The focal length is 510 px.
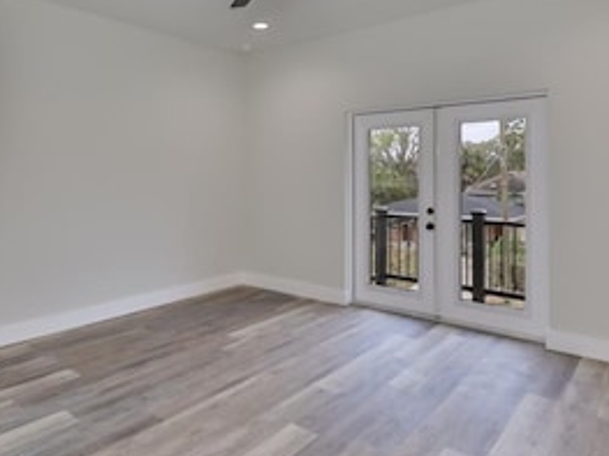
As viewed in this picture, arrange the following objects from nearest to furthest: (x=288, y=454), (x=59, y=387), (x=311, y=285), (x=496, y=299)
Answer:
1. (x=288, y=454)
2. (x=59, y=387)
3. (x=496, y=299)
4. (x=311, y=285)

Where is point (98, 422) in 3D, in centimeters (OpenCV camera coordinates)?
(-116, 102, 292)

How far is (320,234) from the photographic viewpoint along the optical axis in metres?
5.53

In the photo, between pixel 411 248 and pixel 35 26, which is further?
pixel 411 248

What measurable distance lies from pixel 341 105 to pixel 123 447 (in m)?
3.70

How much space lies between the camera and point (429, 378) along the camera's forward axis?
3.66 meters

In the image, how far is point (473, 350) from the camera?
4.20m

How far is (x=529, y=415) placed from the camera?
321 centimetres

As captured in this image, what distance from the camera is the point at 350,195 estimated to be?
5311 millimetres

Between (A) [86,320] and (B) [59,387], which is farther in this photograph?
(A) [86,320]

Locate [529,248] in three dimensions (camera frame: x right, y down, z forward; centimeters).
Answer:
(177, 10, 436)

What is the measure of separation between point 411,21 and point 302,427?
3.60 m

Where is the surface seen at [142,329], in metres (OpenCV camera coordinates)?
(-1.43, 0.82, 4.46)

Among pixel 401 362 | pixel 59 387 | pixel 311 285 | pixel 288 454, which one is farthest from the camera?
pixel 311 285

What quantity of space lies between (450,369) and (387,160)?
208 centimetres

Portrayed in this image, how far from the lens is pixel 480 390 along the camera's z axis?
139 inches

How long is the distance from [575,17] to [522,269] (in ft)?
6.78

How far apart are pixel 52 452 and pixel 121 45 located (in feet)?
11.4

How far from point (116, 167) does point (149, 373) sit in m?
2.04

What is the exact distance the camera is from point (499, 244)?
4658mm

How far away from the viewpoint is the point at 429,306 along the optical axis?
197 inches

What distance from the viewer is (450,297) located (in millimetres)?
4844

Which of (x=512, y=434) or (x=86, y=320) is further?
(x=86, y=320)
